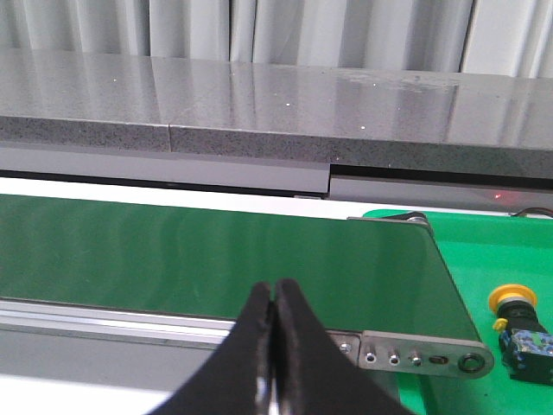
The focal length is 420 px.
If we only count the gripper's forward direction, how far is the button at pixel (x=520, y=332) from the fingertips? Answer in a sentence.
Counting only the direction the gripper points, the button at pixel (x=520, y=332) is ahead of the jaw tips by 15.6 centimeters.
I need to know whether the green tray at pixel (x=509, y=260) is less than 20 centimeters from the hand's fingertips. Write 1 for yes and 0 for no.
0
Is the target, the button at pixel (x=520, y=332), left or right of where the fingers are? Answer in a sentence.
To center on the button at pixel (x=520, y=332), the arm must translate right.
How far is the fingertip position from the green conveyor belt at pixel (x=217, y=260)? Answer in a sentence.
From the fingertips, the distance to the green conveyor belt at pixel (x=217, y=260) comes to 20.8 centimeters.
Looking at the wrist camera feed, what's the up/down separation between the button at pixel (x=520, y=332) and the gripper's pointing line? Answer in a sentence.
The gripper's vertical error to the button at pixel (x=520, y=332), expressed in its own frame, is 13.0 centimeters down.
